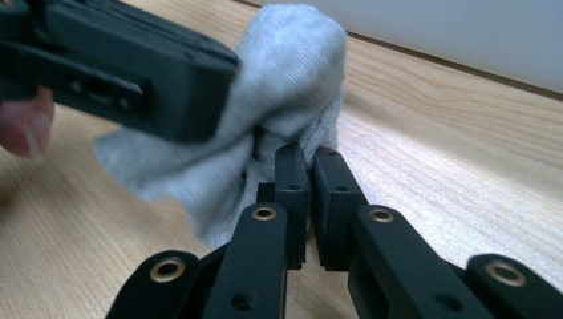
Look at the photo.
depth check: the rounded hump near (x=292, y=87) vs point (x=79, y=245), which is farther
Point (x=79, y=245)
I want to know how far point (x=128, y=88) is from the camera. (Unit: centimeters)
Roughly 6.2 cm
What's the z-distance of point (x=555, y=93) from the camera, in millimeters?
Roughly 116 mm
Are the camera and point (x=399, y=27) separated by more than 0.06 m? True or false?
True
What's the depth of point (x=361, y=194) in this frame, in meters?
Roughly 0.072 m
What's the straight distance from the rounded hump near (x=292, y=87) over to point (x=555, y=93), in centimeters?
Roughly 11.5 cm
